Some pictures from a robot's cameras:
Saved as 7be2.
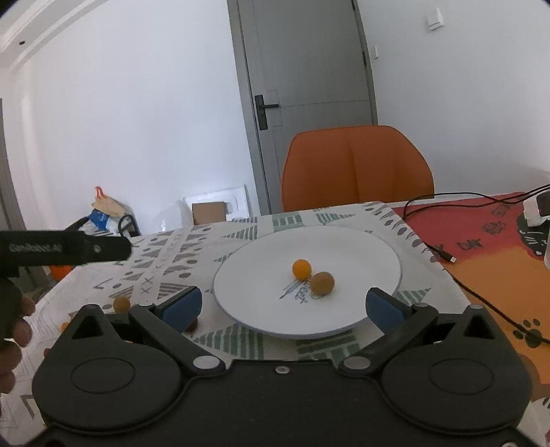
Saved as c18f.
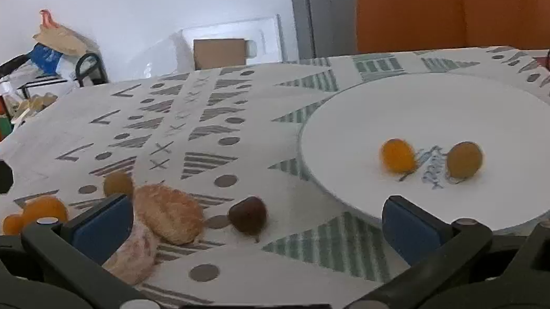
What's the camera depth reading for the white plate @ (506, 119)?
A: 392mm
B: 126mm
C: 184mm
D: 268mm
D
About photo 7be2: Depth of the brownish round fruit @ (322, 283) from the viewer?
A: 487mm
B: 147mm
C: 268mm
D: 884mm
C
